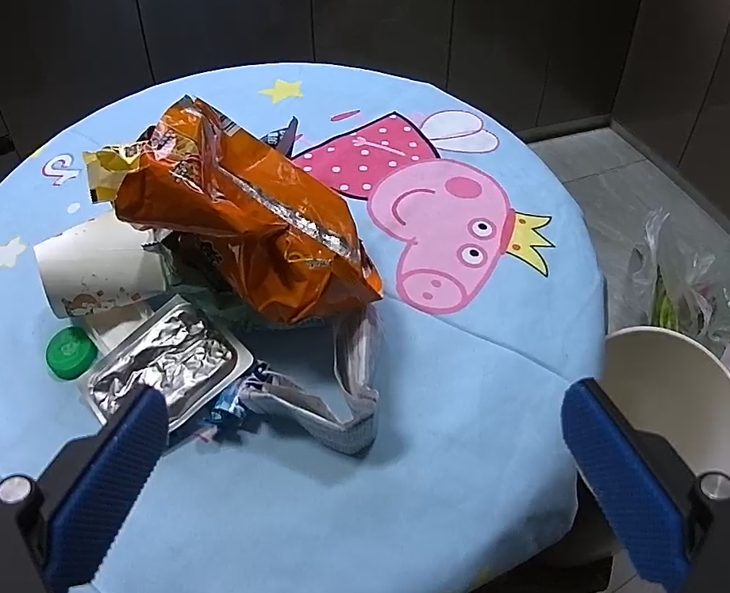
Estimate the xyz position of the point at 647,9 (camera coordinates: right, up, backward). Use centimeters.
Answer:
(84.7, 83.1, -108.5)

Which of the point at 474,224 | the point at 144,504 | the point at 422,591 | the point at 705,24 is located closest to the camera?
the point at 422,591

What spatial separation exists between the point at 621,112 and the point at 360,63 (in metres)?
0.96

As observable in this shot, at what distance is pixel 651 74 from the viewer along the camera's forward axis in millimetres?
1187

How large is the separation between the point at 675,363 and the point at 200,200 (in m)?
0.45

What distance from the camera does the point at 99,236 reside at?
0.27 m

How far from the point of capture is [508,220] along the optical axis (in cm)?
35.0

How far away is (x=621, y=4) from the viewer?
1081 mm

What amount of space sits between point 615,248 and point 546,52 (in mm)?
556

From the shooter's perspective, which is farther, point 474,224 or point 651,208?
point 651,208

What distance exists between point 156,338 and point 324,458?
0.384 ft

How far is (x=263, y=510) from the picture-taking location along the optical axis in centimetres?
22.5

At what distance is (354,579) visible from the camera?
0.668ft

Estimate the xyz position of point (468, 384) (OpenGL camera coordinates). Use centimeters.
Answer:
(5.8, -5.0, -26.9)

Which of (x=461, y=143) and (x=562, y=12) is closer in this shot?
(x=461, y=143)

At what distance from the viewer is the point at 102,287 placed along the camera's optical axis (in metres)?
0.27

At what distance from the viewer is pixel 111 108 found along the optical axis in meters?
0.48

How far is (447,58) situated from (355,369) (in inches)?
40.47

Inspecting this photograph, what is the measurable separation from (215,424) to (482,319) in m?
0.17

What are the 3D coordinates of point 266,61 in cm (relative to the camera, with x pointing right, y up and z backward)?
(-20.2, 47.2, -89.3)

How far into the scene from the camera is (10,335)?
11.24 inches

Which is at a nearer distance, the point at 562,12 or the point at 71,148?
the point at 71,148

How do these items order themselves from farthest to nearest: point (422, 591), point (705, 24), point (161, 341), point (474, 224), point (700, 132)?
point (700, 132)
point (705, 24)
point (474, 224)
point (161, 341)
point (422, 591)
